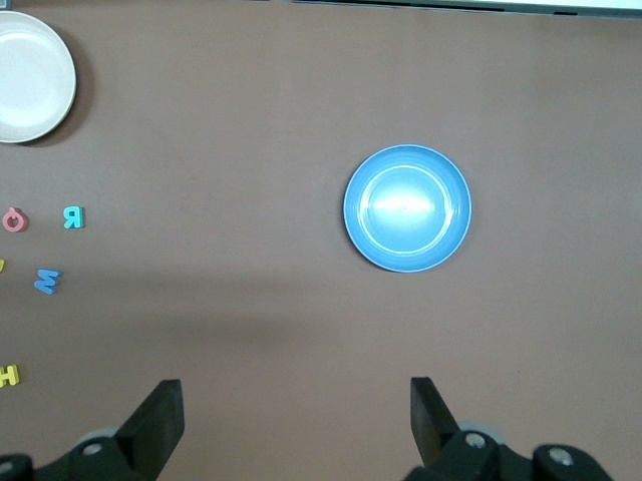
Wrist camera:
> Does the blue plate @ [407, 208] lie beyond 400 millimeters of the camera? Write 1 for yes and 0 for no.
1
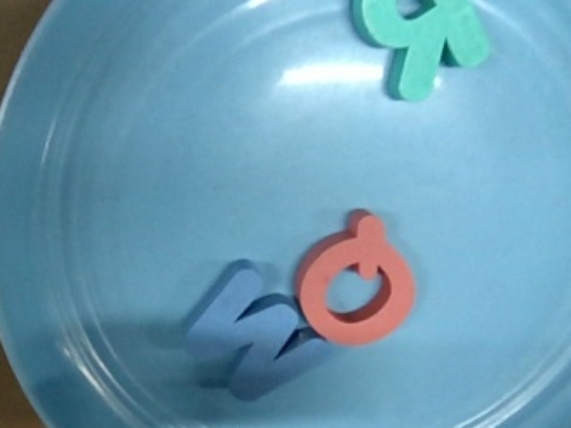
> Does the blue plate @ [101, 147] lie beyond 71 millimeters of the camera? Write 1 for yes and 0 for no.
1
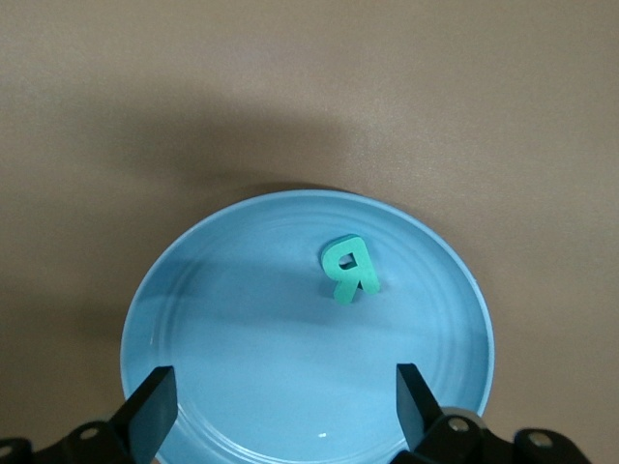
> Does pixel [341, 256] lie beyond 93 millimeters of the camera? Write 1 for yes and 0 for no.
1
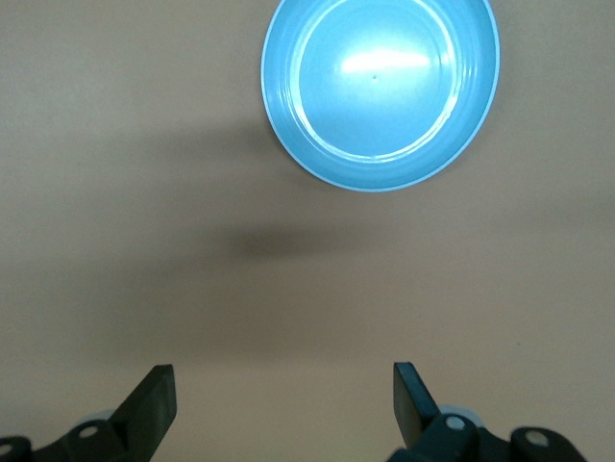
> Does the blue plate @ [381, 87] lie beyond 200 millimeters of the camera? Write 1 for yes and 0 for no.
1
